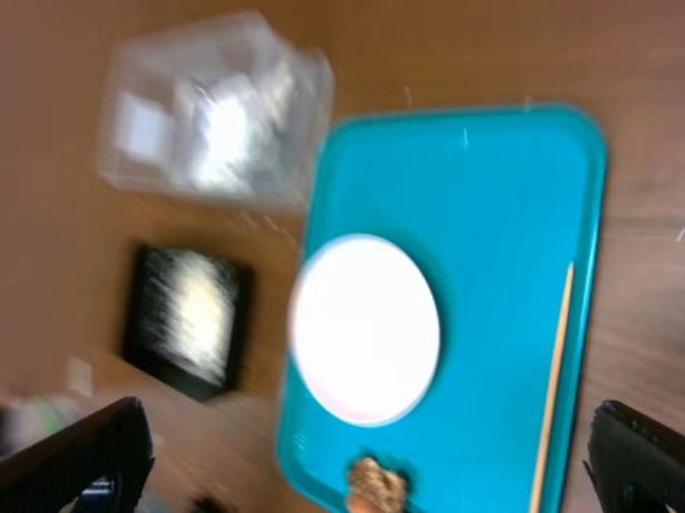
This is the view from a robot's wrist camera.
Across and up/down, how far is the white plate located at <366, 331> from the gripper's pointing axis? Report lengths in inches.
To line the gripper up with the white plate located at <366, 331> in its own frame, it should move 0.2 in left and 7.7 in down.

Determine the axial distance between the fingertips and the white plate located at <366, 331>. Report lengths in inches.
Measured along the approach axis, the fingertips are short of the white plate located at <366, 331> by 12.8 in.

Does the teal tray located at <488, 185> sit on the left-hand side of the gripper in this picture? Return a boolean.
false

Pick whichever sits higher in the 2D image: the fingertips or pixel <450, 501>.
The fingertips are higher in the 2D image.

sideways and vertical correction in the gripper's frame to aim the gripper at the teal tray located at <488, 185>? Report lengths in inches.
The in-plane displacement from the gripper axis to the teal tray located at <488, 185> amounts to 4.2 in right and 1.8 in down.

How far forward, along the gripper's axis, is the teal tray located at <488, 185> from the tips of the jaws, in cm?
The approach-axis offset between the TCP and the teal tray located at <488, 185> is 33.4 cm.

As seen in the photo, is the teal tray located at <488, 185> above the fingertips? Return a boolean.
True.

